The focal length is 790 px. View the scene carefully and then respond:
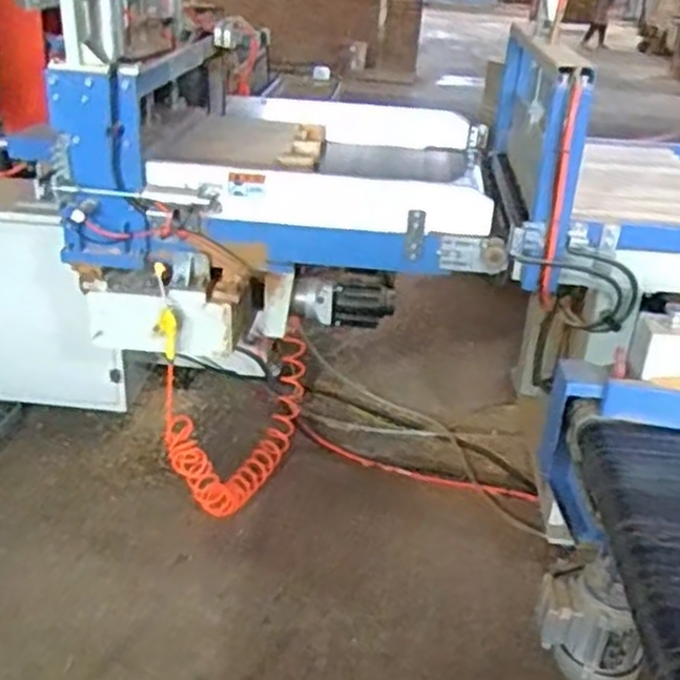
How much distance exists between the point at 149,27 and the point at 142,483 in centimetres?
125.6

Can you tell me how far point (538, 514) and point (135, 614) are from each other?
3.705 feet

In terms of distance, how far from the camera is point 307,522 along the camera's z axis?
220.2 centimetres

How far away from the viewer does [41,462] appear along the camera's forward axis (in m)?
2.315

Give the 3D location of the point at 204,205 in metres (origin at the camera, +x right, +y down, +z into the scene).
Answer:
(-0.302, -0.300, 1.770)

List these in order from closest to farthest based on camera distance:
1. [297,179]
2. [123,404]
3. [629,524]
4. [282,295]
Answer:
[629,524] → [297,179] → [282,295] → [123,404]

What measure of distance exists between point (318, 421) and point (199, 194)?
1.115 m

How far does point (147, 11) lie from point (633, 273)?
140.1 centimetres

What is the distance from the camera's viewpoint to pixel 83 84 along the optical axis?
5.517 feet

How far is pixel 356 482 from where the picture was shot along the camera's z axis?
91.72 inches

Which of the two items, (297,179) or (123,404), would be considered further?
(123,404)

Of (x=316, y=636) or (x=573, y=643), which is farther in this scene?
(x=316, y=636)

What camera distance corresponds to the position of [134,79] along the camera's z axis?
171.0 cm

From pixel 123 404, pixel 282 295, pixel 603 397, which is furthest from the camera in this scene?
pixel 123 404

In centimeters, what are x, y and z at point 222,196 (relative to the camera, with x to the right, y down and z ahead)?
(-26.4, -32.3, 178.0)

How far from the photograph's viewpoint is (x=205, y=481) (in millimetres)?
2053

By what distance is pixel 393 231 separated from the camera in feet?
5.994

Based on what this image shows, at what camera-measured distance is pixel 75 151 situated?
5.713 feet

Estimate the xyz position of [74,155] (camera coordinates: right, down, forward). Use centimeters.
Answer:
(-58.2, -40.5, 174.4)

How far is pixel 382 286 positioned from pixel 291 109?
3.141 feet

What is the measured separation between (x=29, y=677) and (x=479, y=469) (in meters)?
1.399

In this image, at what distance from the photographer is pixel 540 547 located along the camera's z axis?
208.9 centimetres
